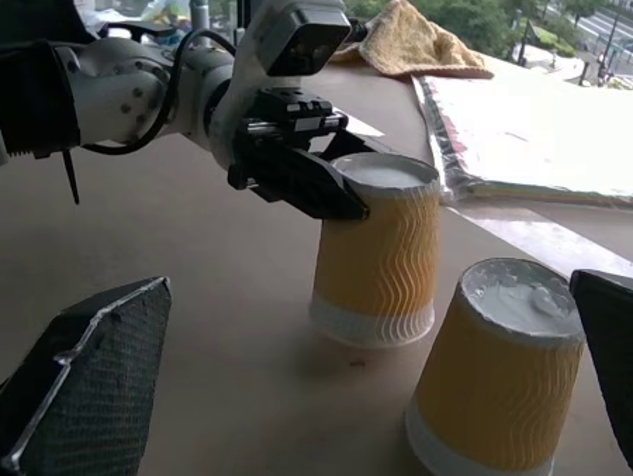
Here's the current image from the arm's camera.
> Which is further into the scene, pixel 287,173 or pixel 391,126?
pixel 391,126
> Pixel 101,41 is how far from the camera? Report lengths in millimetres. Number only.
331
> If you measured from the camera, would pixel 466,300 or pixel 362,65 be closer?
pixel 466,300
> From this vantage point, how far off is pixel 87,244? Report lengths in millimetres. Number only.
370
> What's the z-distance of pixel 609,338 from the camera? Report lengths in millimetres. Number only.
88
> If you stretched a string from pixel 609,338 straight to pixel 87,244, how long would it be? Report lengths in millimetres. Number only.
345
